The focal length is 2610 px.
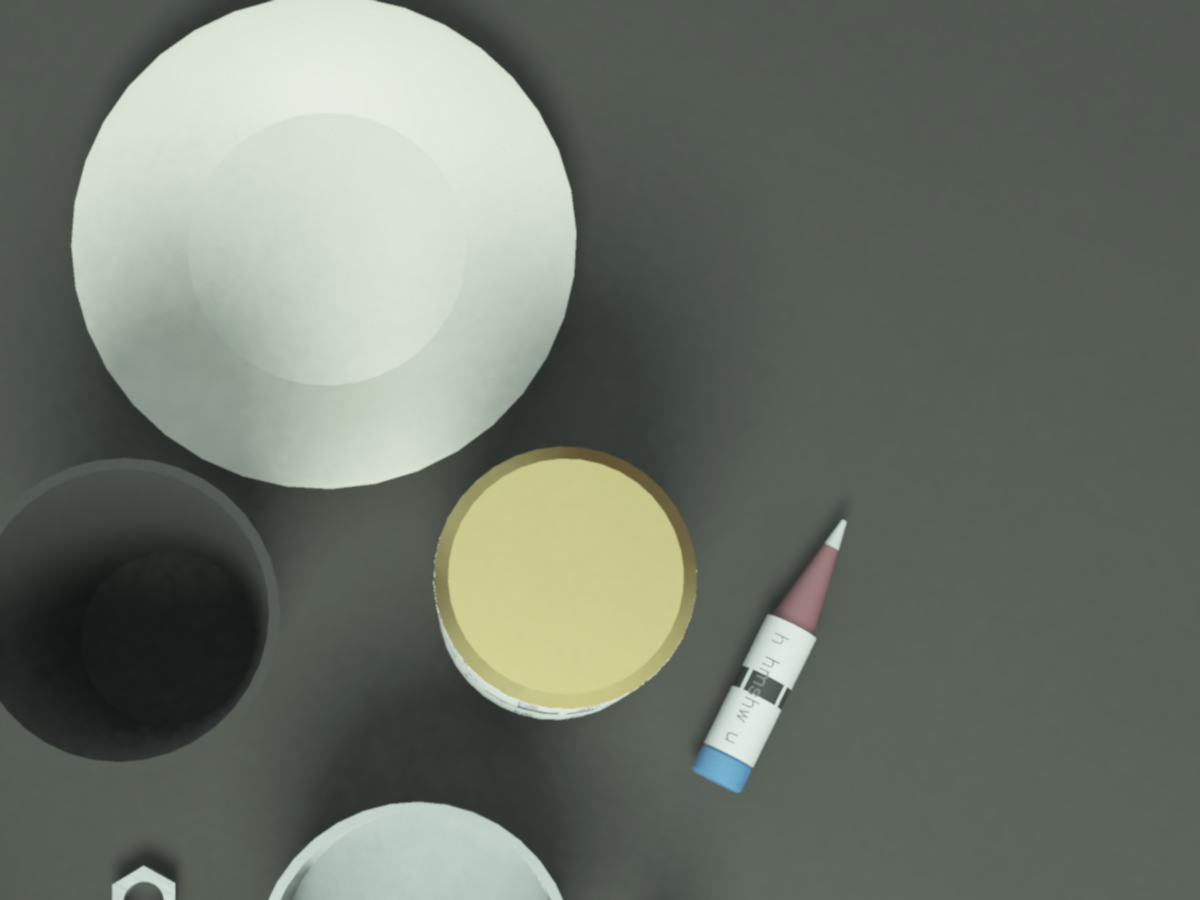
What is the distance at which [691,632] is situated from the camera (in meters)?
0.84

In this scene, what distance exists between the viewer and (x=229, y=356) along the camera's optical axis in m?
0.84

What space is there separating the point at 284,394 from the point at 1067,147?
0.889 ft

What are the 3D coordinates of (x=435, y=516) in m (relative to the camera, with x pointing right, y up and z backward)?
(-0.053, -0.021, -0.842)

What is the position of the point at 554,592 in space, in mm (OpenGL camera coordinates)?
(-13, -40, -730)

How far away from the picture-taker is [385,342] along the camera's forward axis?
0.84m

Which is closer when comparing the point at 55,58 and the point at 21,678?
the point at 21,678

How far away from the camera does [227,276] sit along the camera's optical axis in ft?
2.77

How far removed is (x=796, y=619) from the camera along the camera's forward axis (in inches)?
32.57

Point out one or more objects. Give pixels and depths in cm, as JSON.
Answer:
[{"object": "plate", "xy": [323, 242], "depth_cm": 84.8}, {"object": "can", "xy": [563, 582], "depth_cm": 73.1}]

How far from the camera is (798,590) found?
831 millimetres

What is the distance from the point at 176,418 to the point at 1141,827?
33.5 centimetres

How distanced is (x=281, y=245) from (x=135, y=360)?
61 mm

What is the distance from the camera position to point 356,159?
0.85m

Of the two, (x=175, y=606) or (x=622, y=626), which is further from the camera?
(x=175, y=606)

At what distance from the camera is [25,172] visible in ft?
2.79

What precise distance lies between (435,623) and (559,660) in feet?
0.38
